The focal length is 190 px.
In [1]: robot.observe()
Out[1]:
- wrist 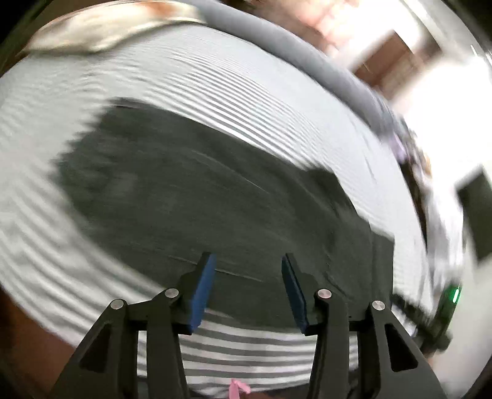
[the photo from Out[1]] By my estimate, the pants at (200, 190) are 19.6 cm from the camera.
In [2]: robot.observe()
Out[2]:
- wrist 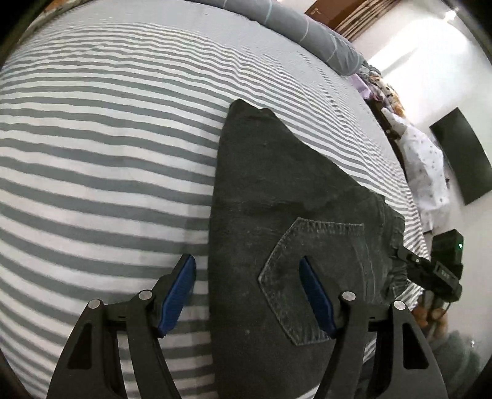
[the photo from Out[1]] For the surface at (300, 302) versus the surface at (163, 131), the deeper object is the surface at (163, 131).
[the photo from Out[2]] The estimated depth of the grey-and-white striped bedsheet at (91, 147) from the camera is 9.8 cm.
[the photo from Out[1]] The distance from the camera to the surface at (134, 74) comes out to 23.0 cm.
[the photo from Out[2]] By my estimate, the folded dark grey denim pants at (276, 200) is 14.6 cm from the camera.
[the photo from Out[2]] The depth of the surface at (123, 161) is 10.9 cm.
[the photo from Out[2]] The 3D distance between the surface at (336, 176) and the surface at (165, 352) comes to 22.6 cm.
